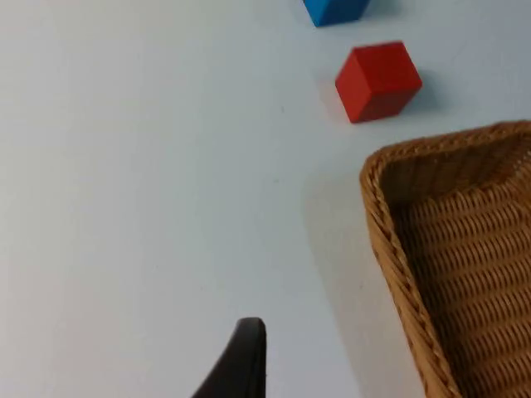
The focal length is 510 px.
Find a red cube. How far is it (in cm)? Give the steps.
Location: (378, 80)
Opposite edges: (338, 93), (415, 68)
Apparent size = sqrt((415 - 338)**2 + (93 - 68)**2) = 81 px
True size ~ 7.1 cm
Depth = focal length * true size / apparent size = 510 * 7.1 / 81 = 44.7 cm
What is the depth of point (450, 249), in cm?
43.3
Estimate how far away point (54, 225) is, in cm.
39.0
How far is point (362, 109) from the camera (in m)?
0.453
